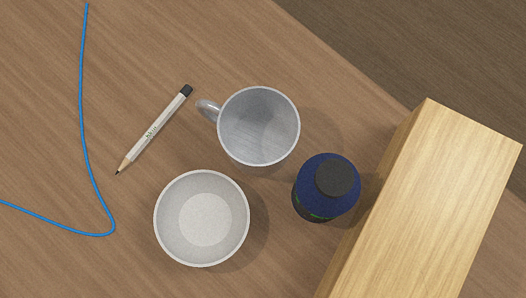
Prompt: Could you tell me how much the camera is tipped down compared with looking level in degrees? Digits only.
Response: 77

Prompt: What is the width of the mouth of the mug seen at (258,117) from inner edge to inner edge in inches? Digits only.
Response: 2.8

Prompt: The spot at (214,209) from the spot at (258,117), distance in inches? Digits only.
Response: 4.1

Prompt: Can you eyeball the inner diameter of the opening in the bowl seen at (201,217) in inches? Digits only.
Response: 3.4

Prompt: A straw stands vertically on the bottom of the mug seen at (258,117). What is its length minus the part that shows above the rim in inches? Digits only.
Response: 2.6

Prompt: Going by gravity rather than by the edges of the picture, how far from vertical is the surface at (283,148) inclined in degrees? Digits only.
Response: 90

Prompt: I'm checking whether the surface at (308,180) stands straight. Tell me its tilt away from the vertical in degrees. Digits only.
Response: 32

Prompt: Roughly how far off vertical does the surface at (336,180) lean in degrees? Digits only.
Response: 90

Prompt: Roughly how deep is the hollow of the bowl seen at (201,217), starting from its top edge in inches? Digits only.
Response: 1.1

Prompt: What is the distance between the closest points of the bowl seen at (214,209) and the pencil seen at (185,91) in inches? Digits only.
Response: 2.2

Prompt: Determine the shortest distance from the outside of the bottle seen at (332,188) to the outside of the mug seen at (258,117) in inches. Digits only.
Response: 0.6

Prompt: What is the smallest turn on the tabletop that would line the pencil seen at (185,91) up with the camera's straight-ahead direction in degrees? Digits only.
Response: 38

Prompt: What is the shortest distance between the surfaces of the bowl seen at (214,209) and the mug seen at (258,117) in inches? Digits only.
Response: 0.5

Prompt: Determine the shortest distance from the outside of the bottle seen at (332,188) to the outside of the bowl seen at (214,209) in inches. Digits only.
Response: 1.7

